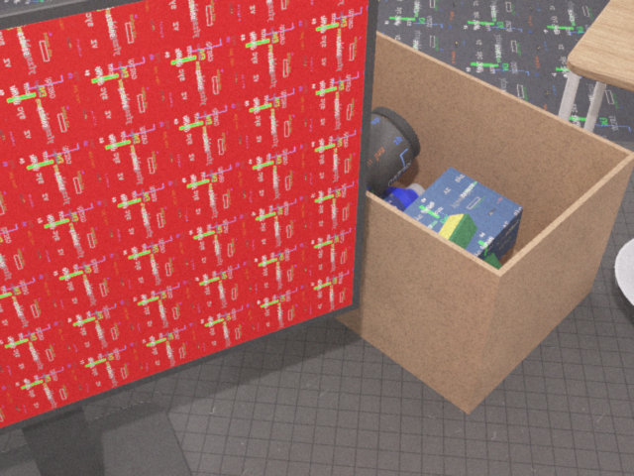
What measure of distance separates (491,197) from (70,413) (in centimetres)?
53.2

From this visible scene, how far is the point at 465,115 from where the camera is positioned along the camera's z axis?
3.450ft

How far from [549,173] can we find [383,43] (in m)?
0.276

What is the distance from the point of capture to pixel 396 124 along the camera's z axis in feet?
3.383

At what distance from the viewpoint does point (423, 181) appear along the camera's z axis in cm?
117.2

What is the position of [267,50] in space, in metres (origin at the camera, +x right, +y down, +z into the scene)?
(-0.035, -0.133, 0.589)

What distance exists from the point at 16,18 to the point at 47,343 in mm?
285

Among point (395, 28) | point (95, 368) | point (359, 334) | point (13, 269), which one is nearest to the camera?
point (13, 269)

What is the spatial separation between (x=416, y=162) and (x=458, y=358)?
36.4 centimetres

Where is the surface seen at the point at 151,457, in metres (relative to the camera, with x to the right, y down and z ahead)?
(-0.173, 0.229, 0.868)

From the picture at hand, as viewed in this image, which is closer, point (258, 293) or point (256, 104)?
point (256, 104)

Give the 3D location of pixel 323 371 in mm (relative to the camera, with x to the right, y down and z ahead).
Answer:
(7, 155, 964)

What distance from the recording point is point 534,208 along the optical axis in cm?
104.7

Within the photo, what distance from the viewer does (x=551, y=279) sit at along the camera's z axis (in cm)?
89.9

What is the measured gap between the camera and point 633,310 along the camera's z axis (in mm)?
973

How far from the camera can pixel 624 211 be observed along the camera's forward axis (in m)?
1.172

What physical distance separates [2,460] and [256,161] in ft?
1.499

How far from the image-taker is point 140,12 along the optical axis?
52.9 cm

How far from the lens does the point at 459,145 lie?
1.085 m

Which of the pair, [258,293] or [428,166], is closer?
[258,293]

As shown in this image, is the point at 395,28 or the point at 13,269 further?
the point at 395,28

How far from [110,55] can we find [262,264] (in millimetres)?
253

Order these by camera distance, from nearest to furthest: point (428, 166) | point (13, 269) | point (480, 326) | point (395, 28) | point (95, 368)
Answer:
point (13, 269), point (95, 368), point (480, 326), point (428, 166), point (395, 28)
